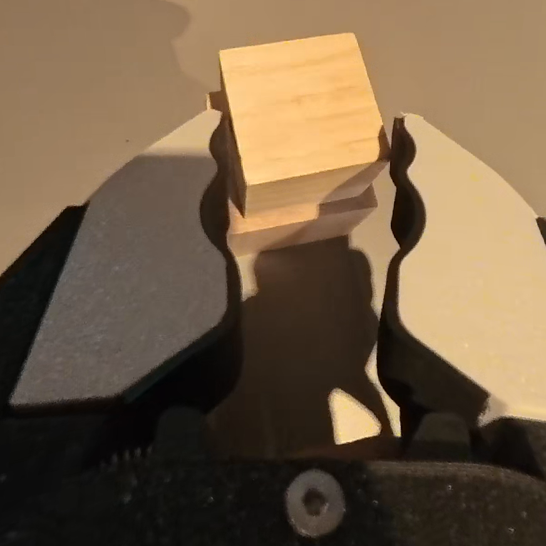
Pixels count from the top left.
1. How much further away from here is point (16, 245) than point (520, 387)? Use inches. Digits only.
5.5
2. What's the camera's distance to point (451, 302)? Use inches. Digits only.
2.9
3. is point (373, 172) behind point (215, 359) depth-wise
yes
4. how far away is point (42, 206) from the camera in this shot
Use inches. Digits only.
8.2
5. Say the depth of point (363, 379). Use inches. Digits only.
8.2
6. I'm wondering how far point (373, 172) is from point (215, 359). Use inches. Digits only.
3.1
